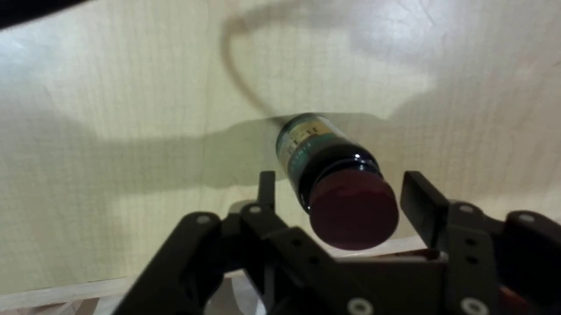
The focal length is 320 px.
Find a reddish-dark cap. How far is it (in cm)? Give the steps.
Pixel: (353, 206)
Edge pixels: (310, 212), (397, 207)
Apparent span = √((397 − 310)² + (212 − 207)²) = 87 px
True span ≈ 4.0 cm
Depth = focal length × true span ÷ apparent span = 320 × 4.0 ÷ 87 = 14.7 cm
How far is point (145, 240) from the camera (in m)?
0.236
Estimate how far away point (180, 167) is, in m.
0.221
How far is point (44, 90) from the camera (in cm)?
18.7
